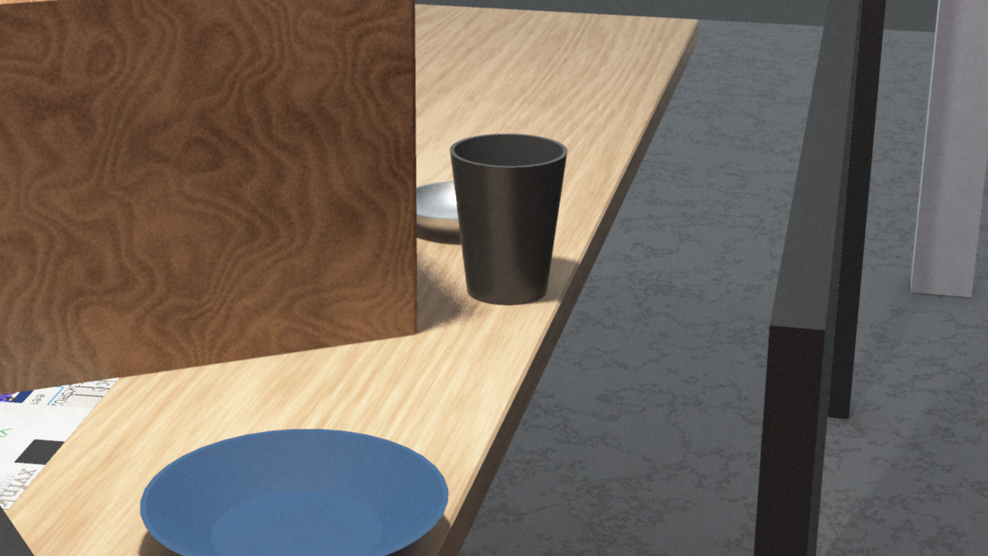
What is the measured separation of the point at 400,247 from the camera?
1.144 m

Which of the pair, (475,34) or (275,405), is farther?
(475,34)

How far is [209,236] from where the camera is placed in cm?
109.2

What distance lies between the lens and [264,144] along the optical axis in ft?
3.562

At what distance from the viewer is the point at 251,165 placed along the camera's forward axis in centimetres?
108.7

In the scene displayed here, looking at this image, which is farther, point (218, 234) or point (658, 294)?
point (658, 294)

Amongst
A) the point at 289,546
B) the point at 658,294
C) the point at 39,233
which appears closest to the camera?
the point at 289,546

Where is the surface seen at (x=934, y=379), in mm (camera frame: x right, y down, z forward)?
(739, 170, 2966)

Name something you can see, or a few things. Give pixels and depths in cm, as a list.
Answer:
- plate (295, 496): 94.8 cm

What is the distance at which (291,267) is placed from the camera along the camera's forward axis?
1.120 metres

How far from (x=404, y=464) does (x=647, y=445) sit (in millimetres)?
1803

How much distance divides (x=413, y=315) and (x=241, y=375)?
4.94 inches

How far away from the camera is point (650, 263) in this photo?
347.7 centimetres

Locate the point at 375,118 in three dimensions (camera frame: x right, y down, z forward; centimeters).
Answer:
(-7.5, -10.0, 110.7)

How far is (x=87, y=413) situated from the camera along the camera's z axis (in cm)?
105.2

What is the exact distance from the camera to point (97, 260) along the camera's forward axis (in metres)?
1.070

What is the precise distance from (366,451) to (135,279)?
214mm

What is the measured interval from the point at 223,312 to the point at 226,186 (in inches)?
3.27
